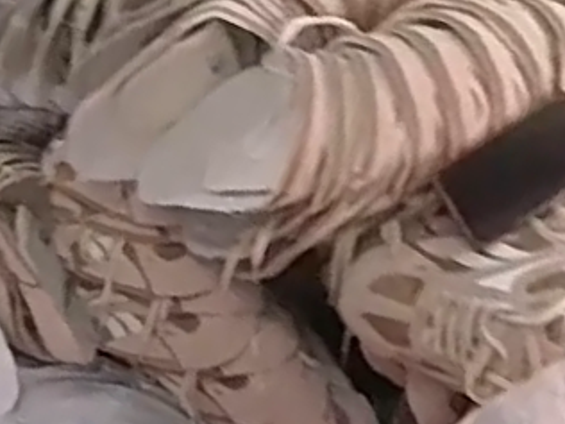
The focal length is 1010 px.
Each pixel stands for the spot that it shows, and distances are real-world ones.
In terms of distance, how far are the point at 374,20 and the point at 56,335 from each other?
0.455 metres

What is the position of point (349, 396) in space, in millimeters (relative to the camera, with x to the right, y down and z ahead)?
(68, 191, 1072)

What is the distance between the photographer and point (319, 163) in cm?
87.1

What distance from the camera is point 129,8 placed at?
1009 mm

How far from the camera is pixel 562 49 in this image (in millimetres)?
932

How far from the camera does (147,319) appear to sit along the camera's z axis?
103.0 centimetres

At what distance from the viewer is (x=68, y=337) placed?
104.9 centimetres

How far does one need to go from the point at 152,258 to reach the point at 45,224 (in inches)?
6.70

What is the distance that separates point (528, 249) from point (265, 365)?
282 mm

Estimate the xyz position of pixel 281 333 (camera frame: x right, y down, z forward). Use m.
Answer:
(-0.002, 0.123, 1.033)

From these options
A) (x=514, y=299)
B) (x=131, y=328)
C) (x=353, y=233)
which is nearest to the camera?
(x=514, y=299)

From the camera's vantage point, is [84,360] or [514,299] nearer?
[514,299]

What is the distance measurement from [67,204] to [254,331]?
27.2 cm

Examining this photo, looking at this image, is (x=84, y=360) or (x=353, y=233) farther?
(x=84, y=360)

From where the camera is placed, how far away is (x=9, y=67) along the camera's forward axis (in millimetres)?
1148

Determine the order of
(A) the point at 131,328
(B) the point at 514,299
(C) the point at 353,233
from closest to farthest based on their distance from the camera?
(B) the point at 514,299
(C) the point at 353,233
(A) the point at 131,328

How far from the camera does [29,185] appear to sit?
1104 millimetres

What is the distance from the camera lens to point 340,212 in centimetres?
89.9

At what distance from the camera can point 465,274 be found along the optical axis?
2.830 ft

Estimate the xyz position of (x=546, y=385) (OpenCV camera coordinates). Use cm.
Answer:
(12.8, 8.5, 52.1)

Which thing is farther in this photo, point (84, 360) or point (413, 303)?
point (84, 360)

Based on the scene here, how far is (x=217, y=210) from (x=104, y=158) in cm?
14.3

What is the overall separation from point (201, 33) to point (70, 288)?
0.324 m
